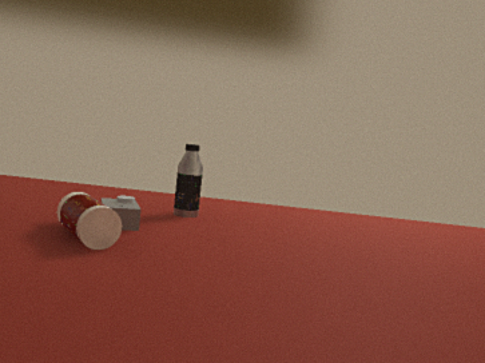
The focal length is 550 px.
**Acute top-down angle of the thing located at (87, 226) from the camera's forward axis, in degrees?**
approximately 33°

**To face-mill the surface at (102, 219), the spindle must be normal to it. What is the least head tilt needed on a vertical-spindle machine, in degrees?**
approximately 90°

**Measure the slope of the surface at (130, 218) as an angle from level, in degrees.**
approximately 90°

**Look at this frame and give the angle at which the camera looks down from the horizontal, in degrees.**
approximately 7°

